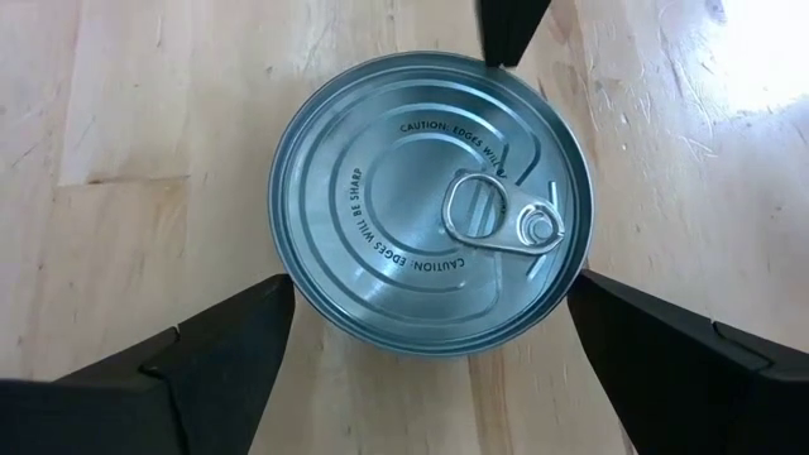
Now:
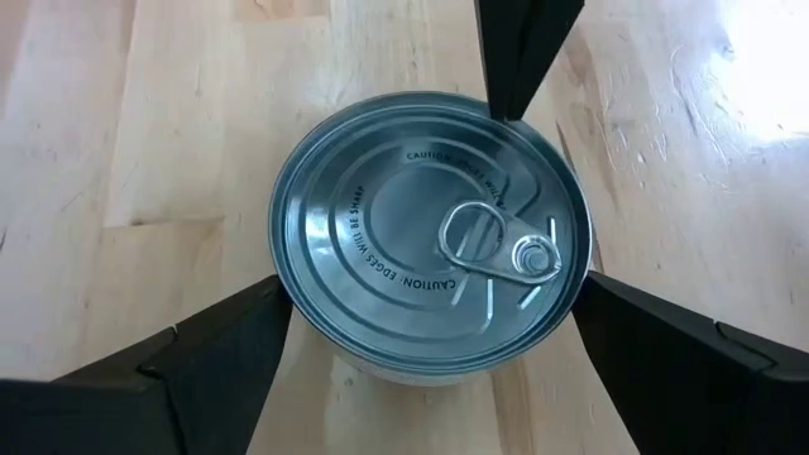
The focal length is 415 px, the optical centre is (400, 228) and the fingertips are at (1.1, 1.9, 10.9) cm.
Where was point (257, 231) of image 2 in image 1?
[228, 192]
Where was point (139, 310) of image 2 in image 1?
[99, 274]
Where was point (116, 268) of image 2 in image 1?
[73, 229]
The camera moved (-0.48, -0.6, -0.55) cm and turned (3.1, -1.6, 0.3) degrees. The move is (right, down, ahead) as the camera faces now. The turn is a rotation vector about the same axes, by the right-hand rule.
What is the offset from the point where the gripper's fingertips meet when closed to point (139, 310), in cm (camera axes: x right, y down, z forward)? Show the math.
Same point in image 1: (99, 274)
Lens distortion: small
Without the rotation = (99, 274) rotated by (-3.1, 1.6, -0.3) degrees = (114, 297)
Parallax in x = 114 − 139 = -25 px
Pixels from centre = 114 − 400 = -286 px
Depth = (focal length × move right − pixels from centre × move ahead) ÷ parallax = (415 × (-0.48) − (-286) × (-0.55)) ÷ (-25) = (-199.2 − 157.3) ÷ (-25) = -356.5 ÷ (-25) = 14.3 cm
Right of the camera ≈ -9.2 cm
Down from the camera ≈ 2.8 cm
Offset = (right, down, depth) − fingertips = (-9.2, 2.8, 14.3) − (1.1, 1.9, 10.9) = (-10.3, 0.9, 3.4) cm
Between the fingers? no
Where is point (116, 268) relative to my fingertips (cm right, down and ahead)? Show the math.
Same point in image 1: (73, 229)
Lens distortion: small
Without the rotation = (73, 229) rotated by (-3.1, 1.6, -0.3) degrees = (91, 253)
Parallax in x = 91 − 116 = -25 px
Pixels from centre = 91 − 400 = -309 px
Depth = (focal length × move right − pixels from centre × move ahead) ÷ parallax = (415 × (-0.48) − (-309) × (-0.55)) ÷ (-25) = (-199.2 − 169.95) ÷ (-25) = -369.15 ÷ (-25) = 14.8 cm
Right of the camera ≈ -10.3 cm
Down from the camera ≈ 1.5 cm
Offset = (right, down, depth) − fingertips = (-10.3, 1.5, 14.8) − (1.1, 1.9, 10.9) = (-11.4, -0.4, 3.9) cm
Between the fingers? no
